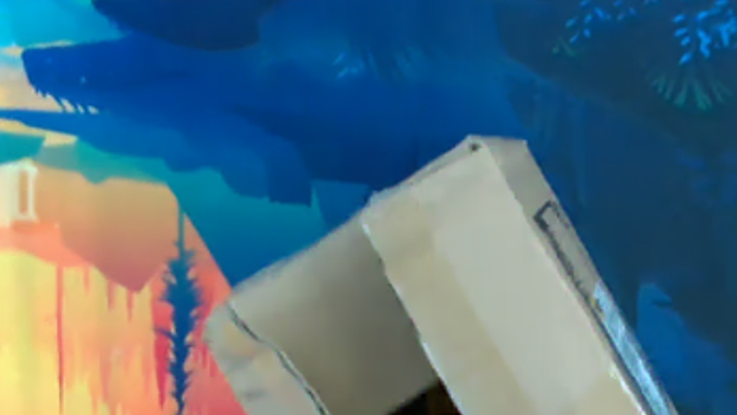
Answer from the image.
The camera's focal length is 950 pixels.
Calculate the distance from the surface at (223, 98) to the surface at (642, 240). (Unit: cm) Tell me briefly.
It comes to 20 centimetres.
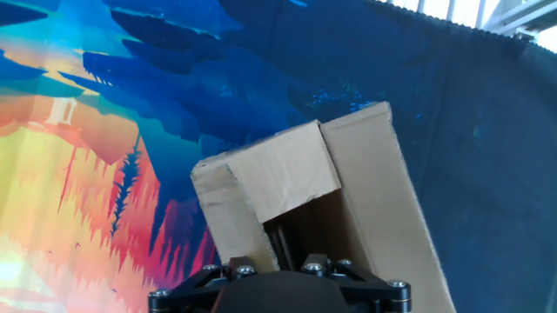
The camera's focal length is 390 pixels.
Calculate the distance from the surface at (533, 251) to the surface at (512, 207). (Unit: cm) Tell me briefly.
It comes to 7 centimetres.
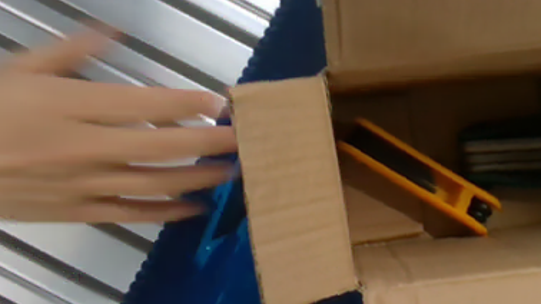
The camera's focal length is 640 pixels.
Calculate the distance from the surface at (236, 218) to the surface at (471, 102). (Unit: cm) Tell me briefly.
It comes to 18 centimetres.
